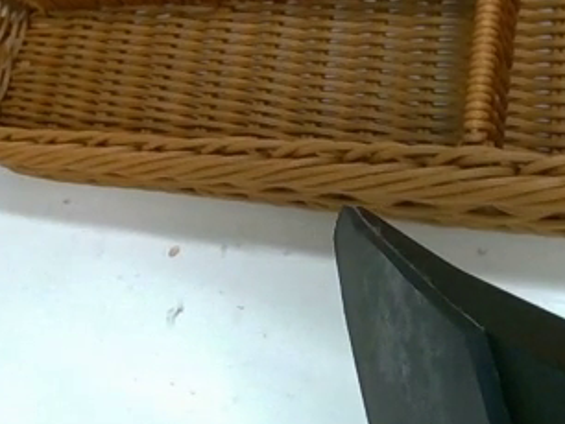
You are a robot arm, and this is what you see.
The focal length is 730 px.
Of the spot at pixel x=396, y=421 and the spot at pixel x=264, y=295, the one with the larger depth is the spot at pixel x=264, y=295.
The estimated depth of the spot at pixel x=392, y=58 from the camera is 308 millimeters.
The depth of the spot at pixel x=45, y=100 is 369 millimeters.
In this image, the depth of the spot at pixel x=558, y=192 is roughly 215 millimeters.
